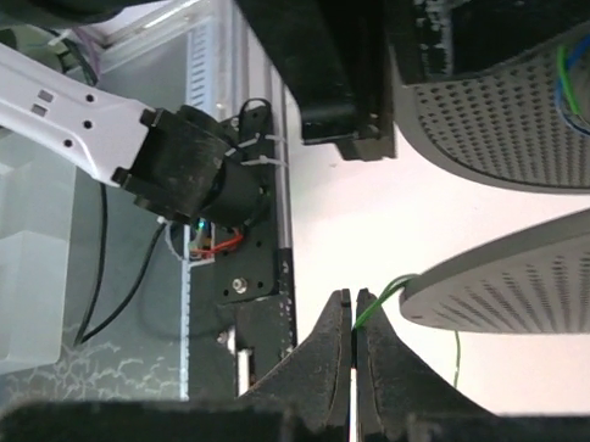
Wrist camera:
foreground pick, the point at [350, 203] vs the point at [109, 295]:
The point at [350, 203].
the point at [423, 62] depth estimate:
9.6cm.
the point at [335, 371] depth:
8.7cm.
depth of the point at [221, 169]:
47.3cm.
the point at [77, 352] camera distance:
61.3cm.
